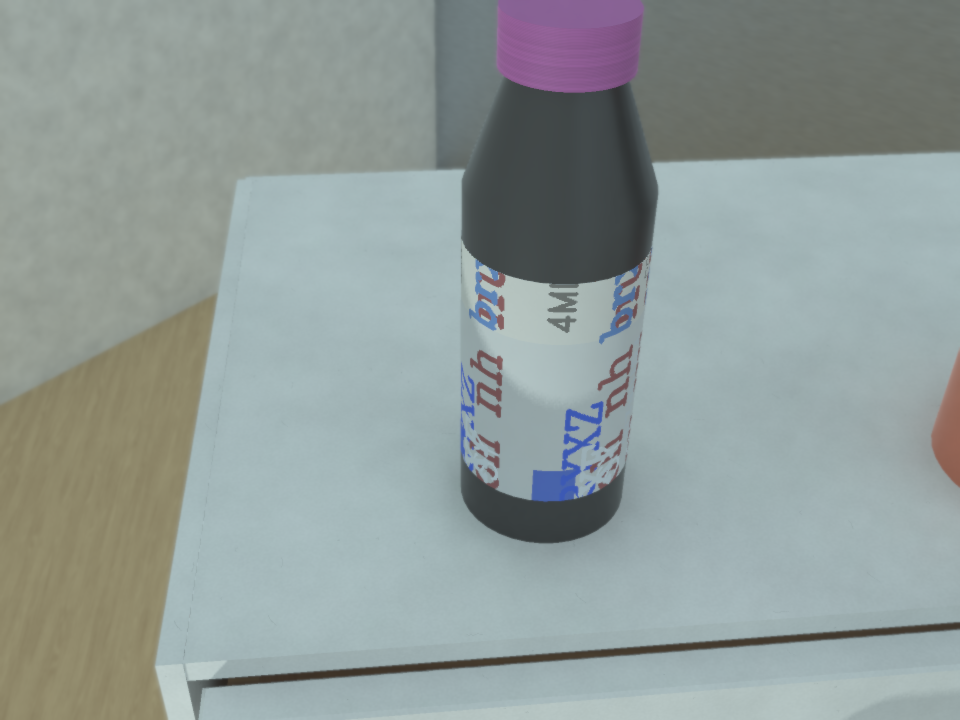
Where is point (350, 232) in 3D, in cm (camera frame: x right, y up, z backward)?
(-5.0, 4.9, -41.5)

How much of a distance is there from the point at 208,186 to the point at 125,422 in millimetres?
749

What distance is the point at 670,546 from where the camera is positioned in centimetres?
28.2

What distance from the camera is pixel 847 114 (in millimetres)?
2853

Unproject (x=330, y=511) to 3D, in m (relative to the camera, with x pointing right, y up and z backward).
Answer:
(-0.040, -0.041, -0.291)

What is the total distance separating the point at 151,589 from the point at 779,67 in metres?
2.064

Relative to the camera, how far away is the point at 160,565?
2.396 metres

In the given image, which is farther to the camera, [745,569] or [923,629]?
[923,629]

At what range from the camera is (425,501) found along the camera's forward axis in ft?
0.967

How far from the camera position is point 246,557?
277mm

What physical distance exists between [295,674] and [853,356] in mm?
221

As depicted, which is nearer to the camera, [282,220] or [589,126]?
[589,126]

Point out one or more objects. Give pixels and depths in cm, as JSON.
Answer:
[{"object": "bottle", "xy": [555, 271], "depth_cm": 23.4}]

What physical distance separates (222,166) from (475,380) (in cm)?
302.2

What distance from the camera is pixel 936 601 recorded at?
26.8 centimetres

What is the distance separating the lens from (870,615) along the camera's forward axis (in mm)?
266

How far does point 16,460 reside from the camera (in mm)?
2673

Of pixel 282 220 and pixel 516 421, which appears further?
pixel 282 220
